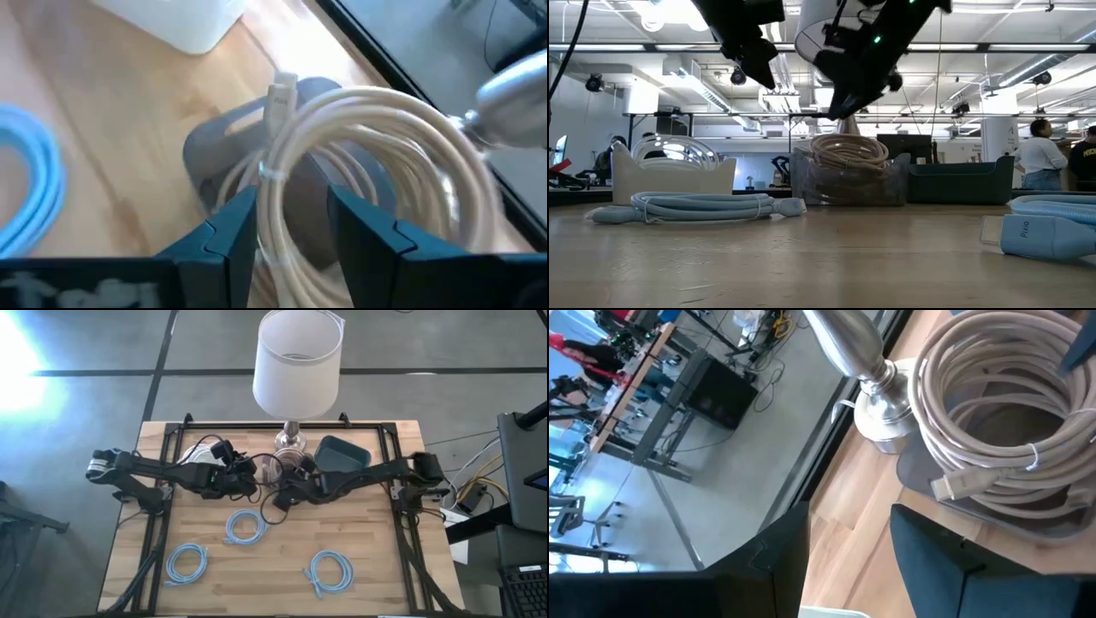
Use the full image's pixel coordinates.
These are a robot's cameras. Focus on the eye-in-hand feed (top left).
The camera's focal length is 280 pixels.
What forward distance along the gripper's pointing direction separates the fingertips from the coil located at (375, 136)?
7.6 centimetres

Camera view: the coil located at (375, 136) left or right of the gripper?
right

